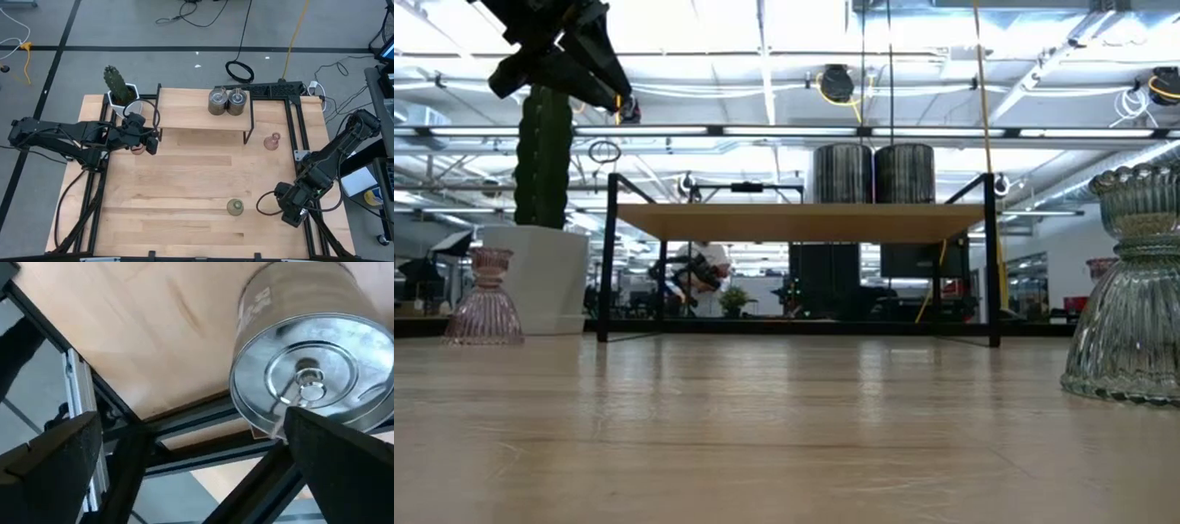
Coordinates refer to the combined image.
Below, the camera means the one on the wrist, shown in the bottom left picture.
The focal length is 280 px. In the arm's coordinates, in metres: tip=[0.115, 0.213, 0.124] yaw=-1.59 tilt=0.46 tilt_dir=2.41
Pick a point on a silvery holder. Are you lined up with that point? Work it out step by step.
Silvery holder: at (312, 386)
Where the gripper would land: (235, 290)
Offset right in the image ≈ 0.047 m
Offset up in the image ≈ -0.002 m
Image right, in the arm's axes = (cos(yaw), sin(yaw)) = (cos(-1.59), sin(-1.59)) = (-0.019, -1.000)
Image up, in the arm's axes = (-sin(yaw), cos(yaw)) = (1.000, -0.019)
Move = offset right · image right + offset up · image up = 0.047 · (-0.019, -1.000) + (-0.002) · (1.000, -0.019) = (-0.003, -0.047) m
Goal = tip + move = (0.115, 0.213) + (-0.003, -0.047) = (0.112, 0.166) m
Distance to move = √((-0.003)² + (-0.047)²) = 0.047 m
Lined up (within 0.02 m)? 0.047 ≥ 0.02, so no
